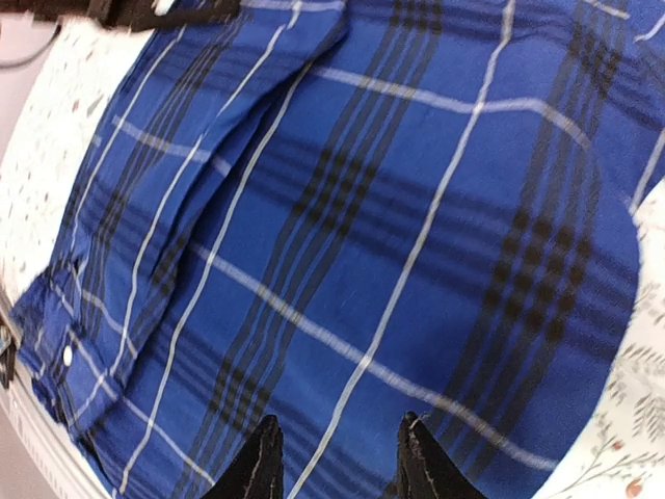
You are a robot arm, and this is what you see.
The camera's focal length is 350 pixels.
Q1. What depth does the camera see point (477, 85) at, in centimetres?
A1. 15.0 centimetres

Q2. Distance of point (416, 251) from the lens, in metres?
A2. 0.148 metres

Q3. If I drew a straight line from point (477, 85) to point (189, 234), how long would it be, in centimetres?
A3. 17.2 centimetres

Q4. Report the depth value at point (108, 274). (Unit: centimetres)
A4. 20.7 centimetres

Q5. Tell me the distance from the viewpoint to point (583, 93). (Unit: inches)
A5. 5.0 inches

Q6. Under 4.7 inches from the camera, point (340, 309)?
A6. No

